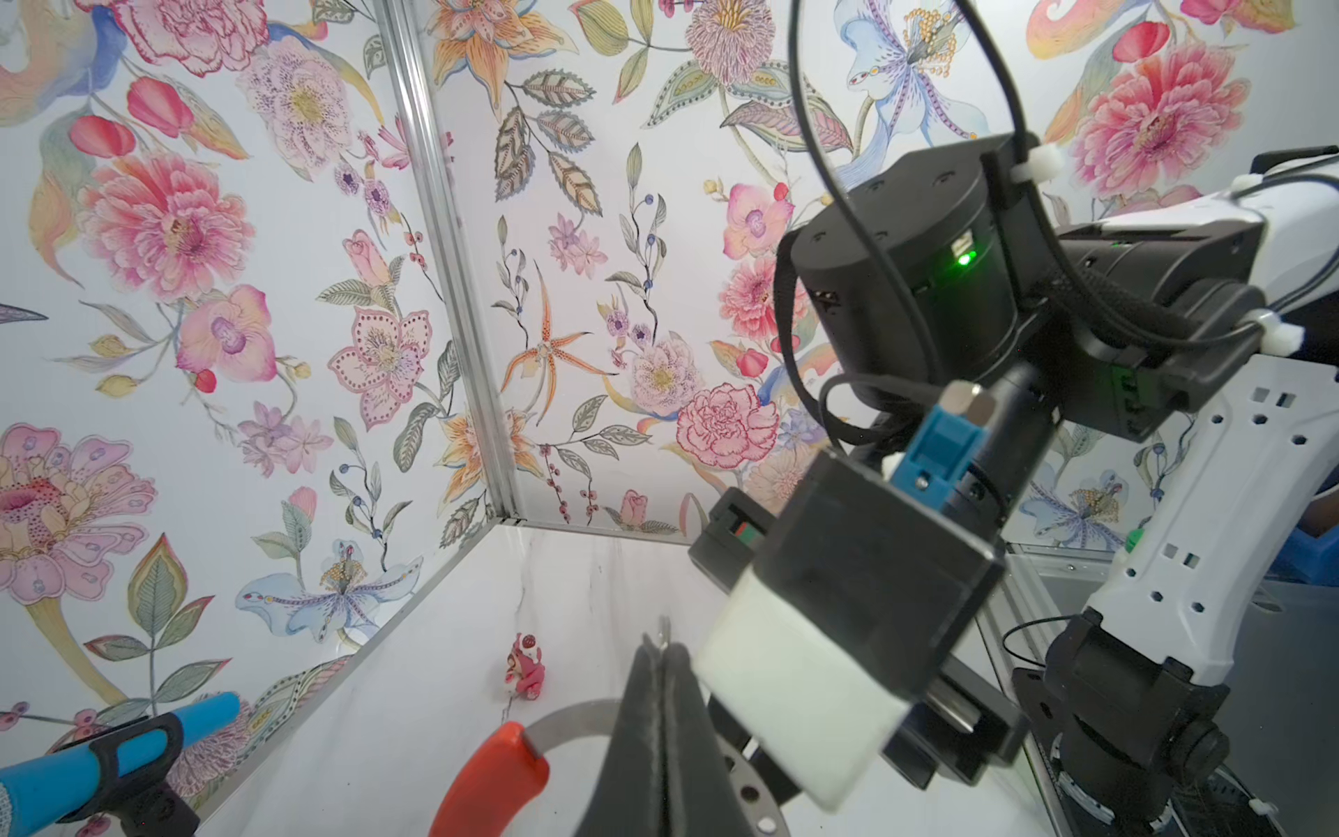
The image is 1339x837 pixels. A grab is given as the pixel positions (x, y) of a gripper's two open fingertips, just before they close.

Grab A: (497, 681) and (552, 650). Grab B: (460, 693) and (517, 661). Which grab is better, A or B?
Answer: A

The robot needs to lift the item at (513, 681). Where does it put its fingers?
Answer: [[494, 686], [554, 647]]

